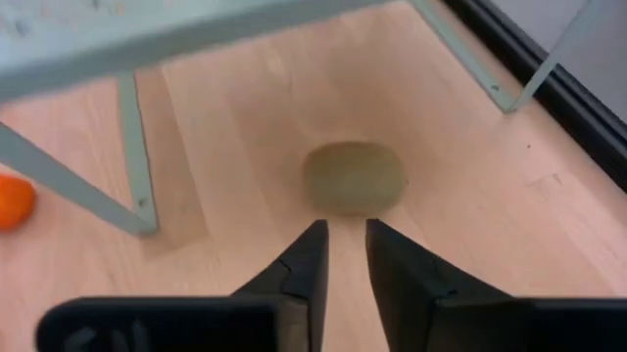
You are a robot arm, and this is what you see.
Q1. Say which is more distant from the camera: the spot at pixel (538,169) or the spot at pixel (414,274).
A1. The spot at pixel (538,169).

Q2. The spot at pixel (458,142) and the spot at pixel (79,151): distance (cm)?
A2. 32.0 cm.

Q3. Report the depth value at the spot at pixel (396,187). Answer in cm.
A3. 24.7 cm.

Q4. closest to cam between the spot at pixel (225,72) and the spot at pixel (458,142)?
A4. The spot at pixel (458,142).

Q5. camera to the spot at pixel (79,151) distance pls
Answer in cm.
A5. 26.6 cm.

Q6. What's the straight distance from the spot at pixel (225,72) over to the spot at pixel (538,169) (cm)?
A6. 28.8 cm.

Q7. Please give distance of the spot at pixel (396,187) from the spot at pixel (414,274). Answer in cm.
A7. 18.6 cm.

